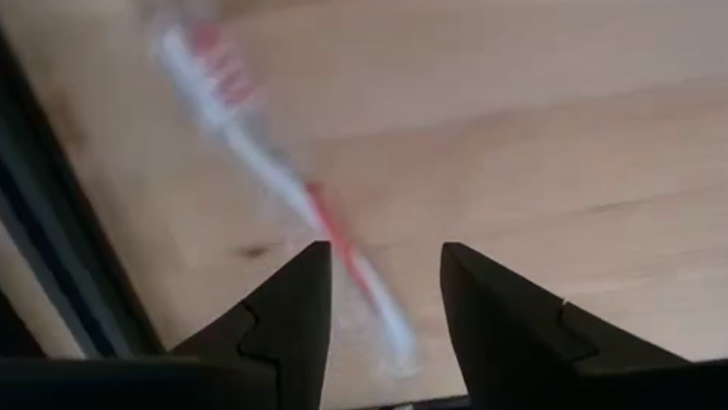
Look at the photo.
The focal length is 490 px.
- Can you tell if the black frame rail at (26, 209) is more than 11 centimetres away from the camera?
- yes
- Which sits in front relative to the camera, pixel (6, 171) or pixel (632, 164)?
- pixel (6, 171)
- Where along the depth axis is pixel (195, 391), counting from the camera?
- approx. 3.7 centimetres
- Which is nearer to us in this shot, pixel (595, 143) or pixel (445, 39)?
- pixel (445, 39)
